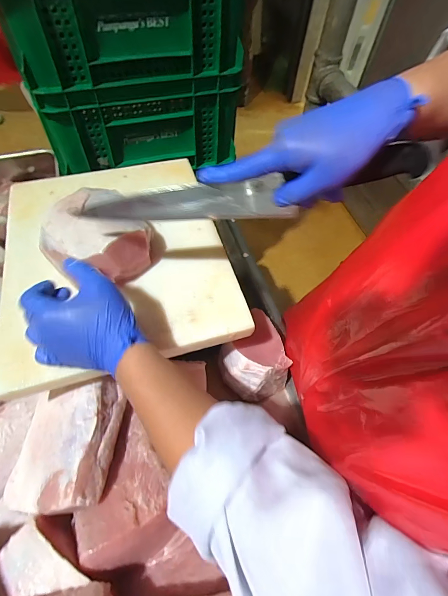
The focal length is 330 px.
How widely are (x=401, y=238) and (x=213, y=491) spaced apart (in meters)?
0.242

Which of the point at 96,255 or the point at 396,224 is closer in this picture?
the point at 396,224

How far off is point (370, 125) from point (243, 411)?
26.3cm

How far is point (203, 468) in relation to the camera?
24.2cm

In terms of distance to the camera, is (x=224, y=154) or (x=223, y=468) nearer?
(x=223, y=468)

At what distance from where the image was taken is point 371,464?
212 millimetres

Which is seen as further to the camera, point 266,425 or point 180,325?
point 180,325

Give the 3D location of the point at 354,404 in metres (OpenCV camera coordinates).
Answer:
(0.098, 0.081, 0.248)

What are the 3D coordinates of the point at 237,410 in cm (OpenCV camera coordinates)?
(1.1, 9.4, 27.2)

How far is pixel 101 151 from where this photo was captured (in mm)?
869

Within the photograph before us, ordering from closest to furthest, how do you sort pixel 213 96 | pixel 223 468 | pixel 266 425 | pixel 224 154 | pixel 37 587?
1. pixel 223 468
2. pixel 266 425
3. pixel 37 587
4. pixel 213 96
5. pixel 224 154

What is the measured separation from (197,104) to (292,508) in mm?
916

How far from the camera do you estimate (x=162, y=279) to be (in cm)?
44.6

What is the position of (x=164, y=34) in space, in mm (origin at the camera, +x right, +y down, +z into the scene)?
(-130, -575, 714)

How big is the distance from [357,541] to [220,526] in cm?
9.2

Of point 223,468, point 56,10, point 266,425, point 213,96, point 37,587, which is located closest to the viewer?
point 223,468

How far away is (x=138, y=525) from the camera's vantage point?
1.151 feet

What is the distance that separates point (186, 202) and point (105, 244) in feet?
0.405

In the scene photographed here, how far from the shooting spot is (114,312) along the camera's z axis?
1.059ft

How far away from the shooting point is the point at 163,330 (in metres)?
0.401

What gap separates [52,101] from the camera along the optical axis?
0.733 metres

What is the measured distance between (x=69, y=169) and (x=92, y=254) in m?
0.657

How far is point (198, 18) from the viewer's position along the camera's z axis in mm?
710
